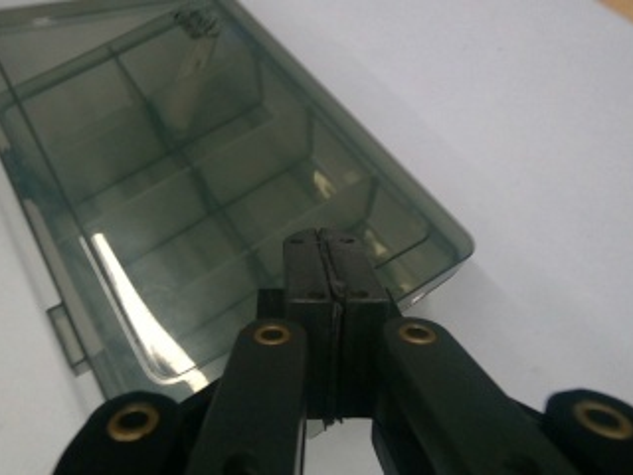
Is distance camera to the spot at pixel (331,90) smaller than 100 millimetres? No.
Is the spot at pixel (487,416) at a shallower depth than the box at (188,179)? Yes.
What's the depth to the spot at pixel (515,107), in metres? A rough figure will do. Roughly 0.25 metres.
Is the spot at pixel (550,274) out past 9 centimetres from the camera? Yes.
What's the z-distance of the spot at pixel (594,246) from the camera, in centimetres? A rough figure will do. Roughly 22 centimetres.
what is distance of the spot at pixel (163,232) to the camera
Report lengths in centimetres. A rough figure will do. Roughly 20 centimetres.
